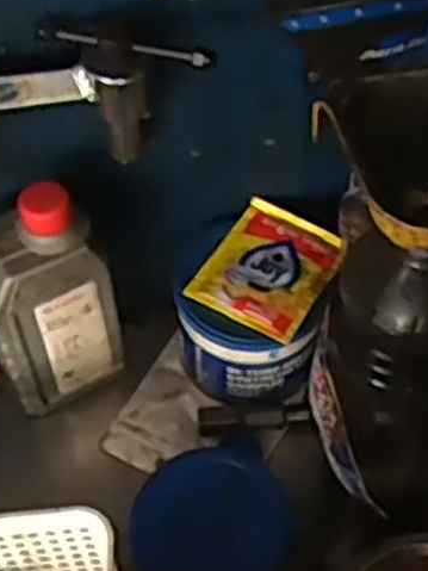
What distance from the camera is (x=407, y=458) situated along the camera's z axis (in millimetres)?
524

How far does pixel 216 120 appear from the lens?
1.886ft

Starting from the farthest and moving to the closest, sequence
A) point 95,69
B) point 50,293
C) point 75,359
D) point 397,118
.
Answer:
point 75,359, point 50,293, point 95,69, point 397,118

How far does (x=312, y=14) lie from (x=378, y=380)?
19.7 cm

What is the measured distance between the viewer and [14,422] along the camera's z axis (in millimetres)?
646

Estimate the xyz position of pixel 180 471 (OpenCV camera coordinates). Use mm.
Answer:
(-22, 126, 611)

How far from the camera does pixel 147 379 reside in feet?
2.184

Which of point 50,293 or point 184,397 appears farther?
point 184,397

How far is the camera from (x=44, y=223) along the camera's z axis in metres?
0.534

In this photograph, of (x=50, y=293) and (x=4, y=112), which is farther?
(x=50, y=293)

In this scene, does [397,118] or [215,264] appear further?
[215,264]

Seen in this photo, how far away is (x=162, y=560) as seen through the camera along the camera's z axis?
0.568 m

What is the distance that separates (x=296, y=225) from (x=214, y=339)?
0.340 feet

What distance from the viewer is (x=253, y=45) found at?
52.5 cm

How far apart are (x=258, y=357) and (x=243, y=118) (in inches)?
6.11

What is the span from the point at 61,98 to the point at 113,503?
0.283 m

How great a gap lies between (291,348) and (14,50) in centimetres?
24.9

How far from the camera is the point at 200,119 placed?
57.1 cm

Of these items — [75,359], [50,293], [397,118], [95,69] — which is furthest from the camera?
[75,359]

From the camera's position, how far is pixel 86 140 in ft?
1.870

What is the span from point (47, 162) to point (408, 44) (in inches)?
9.31

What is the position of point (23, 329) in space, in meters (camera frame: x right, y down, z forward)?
(-0.119, 0.027, 0.569)

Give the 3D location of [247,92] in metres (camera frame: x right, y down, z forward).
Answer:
(0.021, -0.121, 0.558)
